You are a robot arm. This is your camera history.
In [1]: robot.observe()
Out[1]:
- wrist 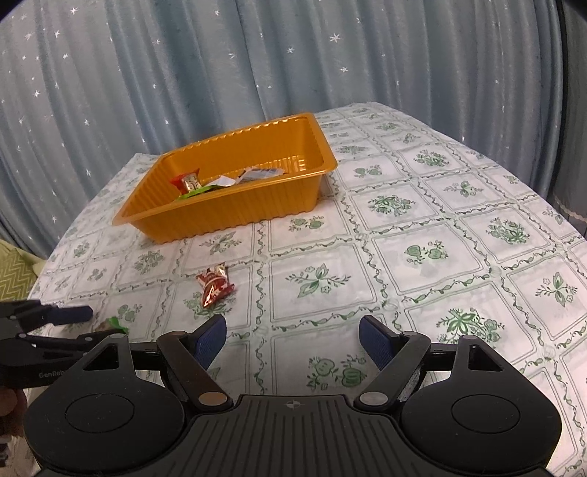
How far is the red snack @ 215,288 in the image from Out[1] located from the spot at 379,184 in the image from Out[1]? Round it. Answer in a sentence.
The vector from the red snack @ 215,288 in the image from Out[1] to the spot at 379,184 in the image from Out[1] has a length of 24 cm.
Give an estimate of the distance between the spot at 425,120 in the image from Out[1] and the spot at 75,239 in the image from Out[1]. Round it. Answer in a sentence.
The direct distance between the spot at 425,120 in the image from Out[1] and the spot at 75,239 in the image from Out[1] works out to 109 cm.
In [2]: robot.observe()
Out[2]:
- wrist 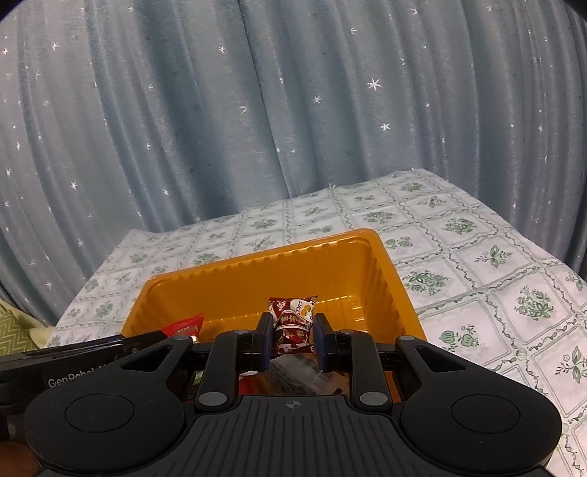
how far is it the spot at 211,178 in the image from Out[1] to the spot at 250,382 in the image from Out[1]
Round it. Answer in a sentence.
The spot at 211,178 in the image from Out[1] and the spot at 250,382 in the image from Out[1] are 37 cm apart.
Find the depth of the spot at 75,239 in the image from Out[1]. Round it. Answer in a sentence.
The spot at 75,239 in the image from Out[1] is at a depth of 43 cm.
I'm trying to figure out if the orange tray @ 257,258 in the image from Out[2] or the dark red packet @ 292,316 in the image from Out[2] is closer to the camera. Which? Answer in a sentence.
Of the orange tray @ 257,258 in the image from Out[2] and the dark red packet @ 292,316 in the image from Out[2], nearest the camera position is the dark red packet.
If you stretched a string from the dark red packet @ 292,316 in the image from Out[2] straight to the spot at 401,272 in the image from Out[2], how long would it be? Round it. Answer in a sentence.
The dark red packet @ 292,316 in the image from Out[2] and the spot at 401,272 in the image from Out[2] sit about 22 cm from each other.
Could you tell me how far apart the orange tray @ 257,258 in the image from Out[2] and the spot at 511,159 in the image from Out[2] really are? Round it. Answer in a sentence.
distance from the orange tray @ 257,258 in the image from Out[2] to the spot at 511,159 in the image from Out[2] is roughly 75 cm
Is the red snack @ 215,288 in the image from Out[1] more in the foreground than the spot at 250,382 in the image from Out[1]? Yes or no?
no
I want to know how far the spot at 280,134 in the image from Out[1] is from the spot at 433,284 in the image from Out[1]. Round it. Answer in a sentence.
A straight line from the spot at 280,134 in the image from Out[1] to the spot at 433,284 in the image from Out[1] would be 34 cm long.
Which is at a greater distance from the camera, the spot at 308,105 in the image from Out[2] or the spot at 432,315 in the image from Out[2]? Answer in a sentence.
Checking the spot at 308,105 in the image from Out[2] against the spot at 432,315 in the image from Out[2], the farther from the camera turns out to be the spot at 308,105 in the image from Out[2].
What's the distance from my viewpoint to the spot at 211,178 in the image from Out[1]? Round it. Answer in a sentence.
The camera sees the spot at 211,178 in the image from Out[1] at a depth of 45 cm.
